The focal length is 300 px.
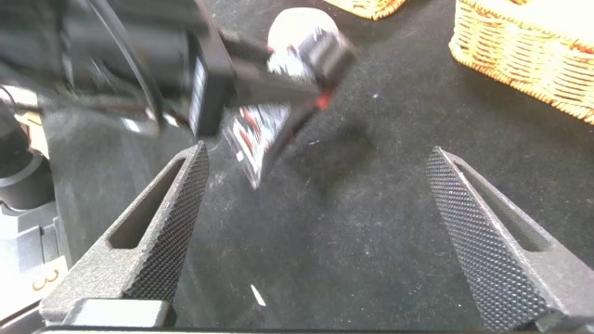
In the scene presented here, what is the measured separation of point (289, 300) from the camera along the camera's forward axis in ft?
0.799

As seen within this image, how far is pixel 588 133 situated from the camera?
20.4 cm

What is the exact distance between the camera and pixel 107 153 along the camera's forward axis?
1.418 feet

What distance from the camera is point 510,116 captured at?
23.0 cm

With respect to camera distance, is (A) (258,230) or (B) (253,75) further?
(A) (258,230)

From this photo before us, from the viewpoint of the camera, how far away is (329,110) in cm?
30.4

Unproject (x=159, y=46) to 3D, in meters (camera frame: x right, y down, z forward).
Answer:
(-0.080, -0.073, 0.177)

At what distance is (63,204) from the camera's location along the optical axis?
425mm

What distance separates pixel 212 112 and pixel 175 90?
0.102 ft

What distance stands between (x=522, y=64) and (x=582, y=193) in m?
0.097

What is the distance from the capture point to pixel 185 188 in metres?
0.111

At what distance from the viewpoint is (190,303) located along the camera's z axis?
27.9cm

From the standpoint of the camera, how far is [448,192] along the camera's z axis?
11.0 centimetres

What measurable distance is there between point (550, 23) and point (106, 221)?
0.464 meters

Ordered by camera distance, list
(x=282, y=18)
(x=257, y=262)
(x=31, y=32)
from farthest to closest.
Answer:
(x=282, y=18) → (x=257, y=262) → (x=31, y=32)

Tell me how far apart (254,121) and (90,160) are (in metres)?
0.337

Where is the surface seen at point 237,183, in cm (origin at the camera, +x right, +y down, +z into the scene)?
(-6.0, 1.4, 31.5)

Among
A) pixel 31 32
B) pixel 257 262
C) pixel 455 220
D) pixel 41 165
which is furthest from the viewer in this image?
pixel 41 165

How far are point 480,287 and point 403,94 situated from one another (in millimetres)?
219

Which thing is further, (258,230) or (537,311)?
(258,230)

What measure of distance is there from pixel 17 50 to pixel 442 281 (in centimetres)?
28.1

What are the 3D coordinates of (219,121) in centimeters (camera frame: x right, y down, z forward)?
(-4.6, -3.0, 18.3)

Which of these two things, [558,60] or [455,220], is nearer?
[455,220]
